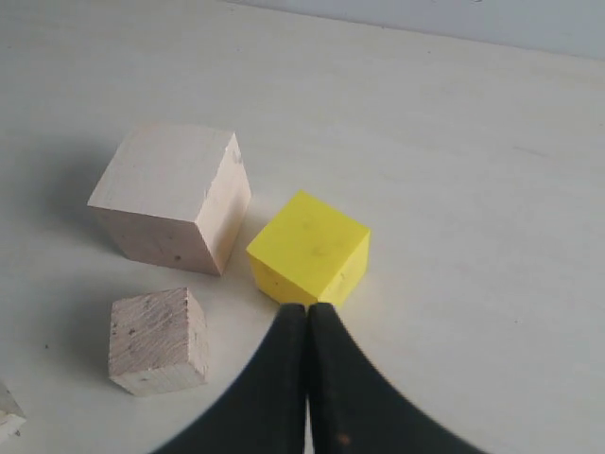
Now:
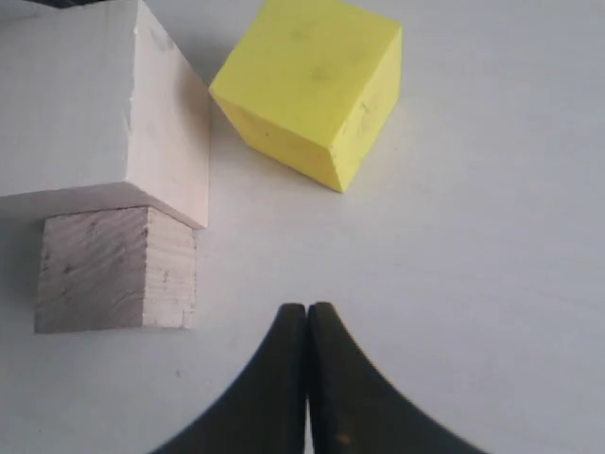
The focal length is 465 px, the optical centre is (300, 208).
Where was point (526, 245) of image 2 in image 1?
[443, 388]
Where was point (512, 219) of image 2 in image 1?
[435, 368]
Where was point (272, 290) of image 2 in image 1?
hidden
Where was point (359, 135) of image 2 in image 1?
[337, 293]
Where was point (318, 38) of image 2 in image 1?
[318, 229]
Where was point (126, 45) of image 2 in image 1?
[202, 217]
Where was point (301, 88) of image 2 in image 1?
[304, 258]
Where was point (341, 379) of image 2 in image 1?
on the gripper
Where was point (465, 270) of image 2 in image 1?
hidden
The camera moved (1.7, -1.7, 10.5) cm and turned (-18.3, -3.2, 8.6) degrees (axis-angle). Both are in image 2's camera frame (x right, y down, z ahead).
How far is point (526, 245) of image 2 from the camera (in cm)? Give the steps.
In image 1: (443, 388)
Lens distortion: small
Corrected for the turn = (443, 388) rotated by (18.3, 3.2, -8.6) degrees = (476, 210)
Disparity in x = 476 − 526 = -50 px
Pixels from centre = 476 − 300 = 176 px
Depth = (focal length × move right − pixels from centre × move ahead) / disparity = (465 × 1.7 − 176 × 10.5) / (-50) = (790.5 − 1848) / (-50) = -1057.5 / (-50) = 21.1 cm
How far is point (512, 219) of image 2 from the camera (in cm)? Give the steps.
In image 1: (435, 368)
Lens distortion: small
Corrected for the turn = (435, 368) rotated by (18.3, 3.2, -8.6) degrees = (467, 193)
Disparity in x = 467 − 512 = -45 px
Pixels from centre = 467 − 300 = 167 px
Depth = (focal length × move right − pixels from centre × move ahead) / disparity = (465 × 1.7 − 167 × 10.5) / (-45) = (790.5 − 1753.5) / (-45) = -963 / (-45) = 21.4 cm
